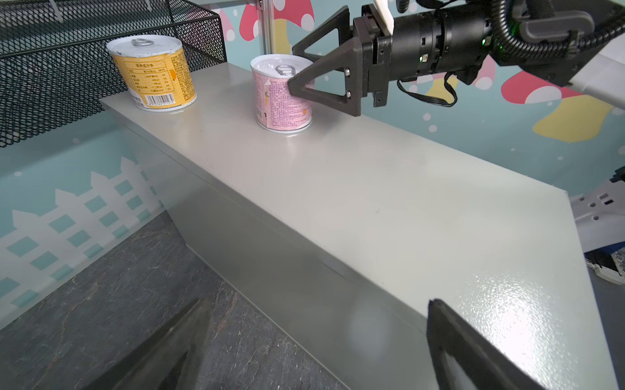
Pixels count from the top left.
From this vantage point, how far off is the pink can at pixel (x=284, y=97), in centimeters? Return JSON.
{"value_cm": 24.1}
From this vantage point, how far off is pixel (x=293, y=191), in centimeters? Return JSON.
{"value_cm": 20.2}
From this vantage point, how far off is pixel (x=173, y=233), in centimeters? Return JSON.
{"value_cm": 55.7}
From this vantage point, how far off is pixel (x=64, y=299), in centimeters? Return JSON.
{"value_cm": 43.8}
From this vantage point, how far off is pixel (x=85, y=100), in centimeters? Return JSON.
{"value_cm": 28.9}
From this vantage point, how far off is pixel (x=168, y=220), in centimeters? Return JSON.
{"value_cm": 58.0}
